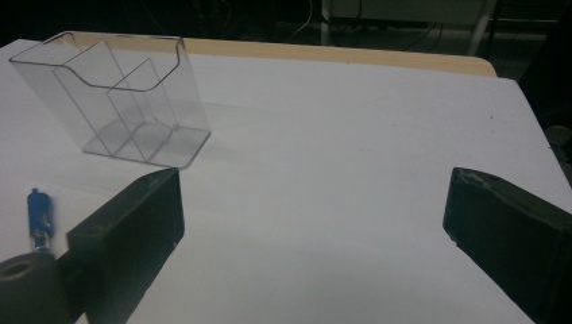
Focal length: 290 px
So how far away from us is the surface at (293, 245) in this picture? Maybe 21.5 cm.
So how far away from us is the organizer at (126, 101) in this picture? Maybe 22.8 cm.
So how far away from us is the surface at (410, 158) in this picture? Maybe 26.7 cm.
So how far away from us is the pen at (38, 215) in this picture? Maybe 24.0 cm.
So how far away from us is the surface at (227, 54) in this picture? Maybe 48.2 cm.
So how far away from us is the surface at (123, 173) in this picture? Maybe 28.0 cm.
